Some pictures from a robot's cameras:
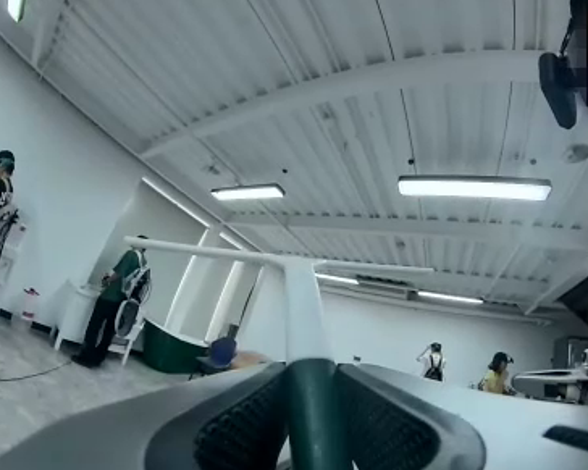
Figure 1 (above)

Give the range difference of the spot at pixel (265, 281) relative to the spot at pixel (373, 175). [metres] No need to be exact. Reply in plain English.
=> The distance from the camera to the spot at pixel (265, 281) exceeds that to the spot at pixel (373, 175) by 3.6 m.
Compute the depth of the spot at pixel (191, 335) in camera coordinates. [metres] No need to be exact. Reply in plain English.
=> The depth at the spot at pixel (191, 335) is 4.3 m.
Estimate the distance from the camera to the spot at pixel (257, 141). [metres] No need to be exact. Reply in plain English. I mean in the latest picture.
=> The distance between the lens and the spot at pixel (257, 141) is 2.5 m.
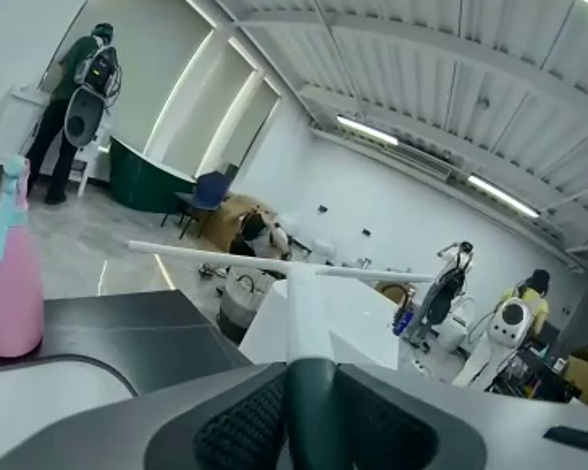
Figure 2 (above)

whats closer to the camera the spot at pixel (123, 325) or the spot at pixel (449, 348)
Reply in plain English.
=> The spot at pixel (123, 325) and the spot at pixel (449, 348) differ in depth, and the closer of them is the spot at pixel (123, 325).
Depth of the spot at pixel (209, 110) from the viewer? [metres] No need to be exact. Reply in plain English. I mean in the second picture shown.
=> The spot at pixel (209, 110) is at a depth of 3.4 m.
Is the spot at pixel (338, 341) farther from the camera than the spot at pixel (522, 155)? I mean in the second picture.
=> No.
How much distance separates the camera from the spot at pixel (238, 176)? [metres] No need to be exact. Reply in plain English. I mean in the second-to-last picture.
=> The picture puts the spot at pixel (238, 176) at a depth of 3.2 m.
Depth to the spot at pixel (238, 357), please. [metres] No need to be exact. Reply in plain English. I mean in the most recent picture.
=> The spot at pixel (238, 357) has a depth from the camera of 0.4 m.
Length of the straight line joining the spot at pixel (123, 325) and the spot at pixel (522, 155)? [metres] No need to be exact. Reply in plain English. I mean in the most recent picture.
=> Between the spot at pixel (123, 325) and the spot at pixel (522, 155), the distance is 3.8 m.
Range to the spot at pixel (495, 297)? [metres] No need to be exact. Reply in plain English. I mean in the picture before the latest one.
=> Measured from the camera, the spot at pixel (495, 297) is 3.6 m away.
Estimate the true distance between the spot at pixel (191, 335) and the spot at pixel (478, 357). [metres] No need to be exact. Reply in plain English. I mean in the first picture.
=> The direct distance between the spot at pixel (191, 335) and the spot at pixel (478, 357) works out to 5.8 m.
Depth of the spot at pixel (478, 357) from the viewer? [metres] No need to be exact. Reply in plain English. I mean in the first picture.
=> The distance between the lens and the spot at pixel (478, 357) is 3.9 m.
